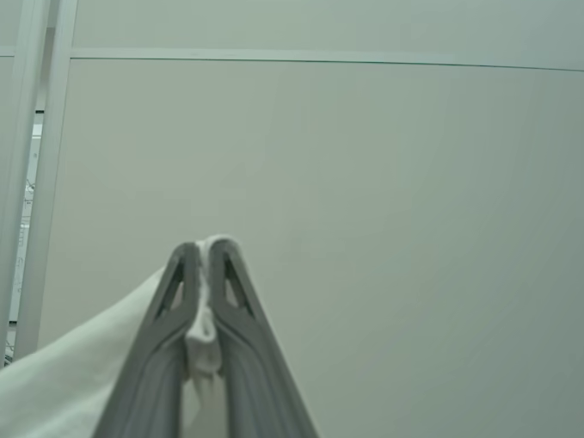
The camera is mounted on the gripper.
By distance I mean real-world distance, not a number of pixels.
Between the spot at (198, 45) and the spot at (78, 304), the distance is 10.5 in.
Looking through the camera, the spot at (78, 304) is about 13.0 in away.
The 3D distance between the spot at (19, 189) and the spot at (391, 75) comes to 14.3 in.
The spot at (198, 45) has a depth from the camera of 15.7 in.
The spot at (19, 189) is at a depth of 14.2 in.
